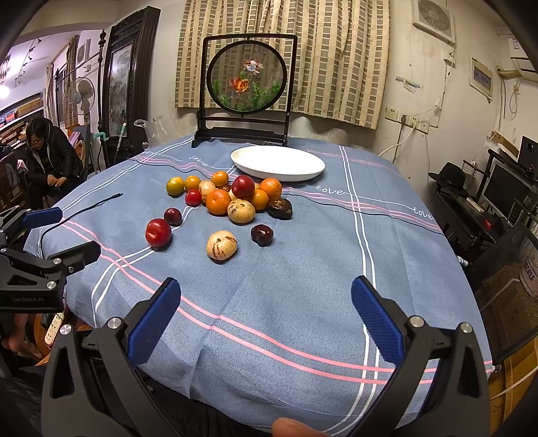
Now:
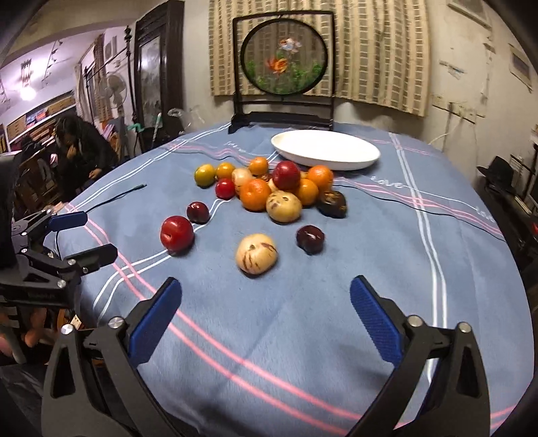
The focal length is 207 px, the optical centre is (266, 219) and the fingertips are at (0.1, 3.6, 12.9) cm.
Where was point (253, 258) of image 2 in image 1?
[220, 248]
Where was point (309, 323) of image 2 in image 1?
[264, 290]
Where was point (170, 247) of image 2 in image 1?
[154, 244]
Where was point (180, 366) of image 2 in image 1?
[171, 329]
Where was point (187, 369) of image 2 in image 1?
[177, 330]
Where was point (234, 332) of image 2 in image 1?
[210, 299]
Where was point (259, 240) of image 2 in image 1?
[224, 235]
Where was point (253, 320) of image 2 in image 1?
[223, 290]
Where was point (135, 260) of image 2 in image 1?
[125, 254]
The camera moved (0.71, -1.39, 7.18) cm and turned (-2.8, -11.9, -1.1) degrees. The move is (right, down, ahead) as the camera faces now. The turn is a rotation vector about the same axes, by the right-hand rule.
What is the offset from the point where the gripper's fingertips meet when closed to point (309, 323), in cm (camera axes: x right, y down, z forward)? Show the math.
Same point in image 1: (264, 290)
Lens distortion: too large to triangulate
Depth ~ 14.6 cm
Right of the camera ~ 3.4 cm
Down from the camera ~ 8.2 cm
From the fingertips = (right, down, depth) - fingertips = (3.4, 8.2, 14.6) - (0.1, 3.6, 12.9) = (3.3, 4.6, 1.7) cm
If I closed now, would that point be between the fingertips? no
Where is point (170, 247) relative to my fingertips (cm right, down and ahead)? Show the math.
Same point in image 1: (154, 244)
Lens distortion: too large to triangulate
Depth ~ 21.1 cm
Right of the camera ~ -10.7 cm
Down from the camera ~ 3.1 cm
From the fingertips = (right, down, depth) - fingertips = (-10.7, 3.1, 21.1) - (0.1, 3.6, 12.9) = (-10.8, -0.5, 8.2) cm
If I closed now, would that point be between the fingertips? no
